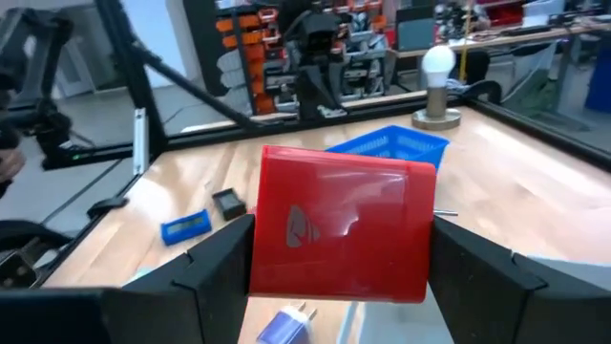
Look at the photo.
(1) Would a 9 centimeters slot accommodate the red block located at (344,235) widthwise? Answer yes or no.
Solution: yes
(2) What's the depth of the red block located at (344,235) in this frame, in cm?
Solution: 8.7 centimeters
